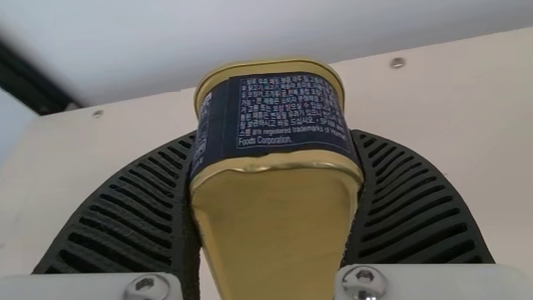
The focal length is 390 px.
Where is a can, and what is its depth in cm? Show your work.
Pixel: (275, 231)
Edges: (191, 201), (360, 189)
Size in pixels = √((360 − 191)² + (201 − 189)²) = 169 px
Actual size ≈ 4.1 cm
Depth = focal length × actual size ÷ size in pixels = 390 × 4.1 ÷ 169 = 9.5 cm
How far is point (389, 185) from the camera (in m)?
0.094
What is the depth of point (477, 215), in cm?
27.9
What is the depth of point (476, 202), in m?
0.284
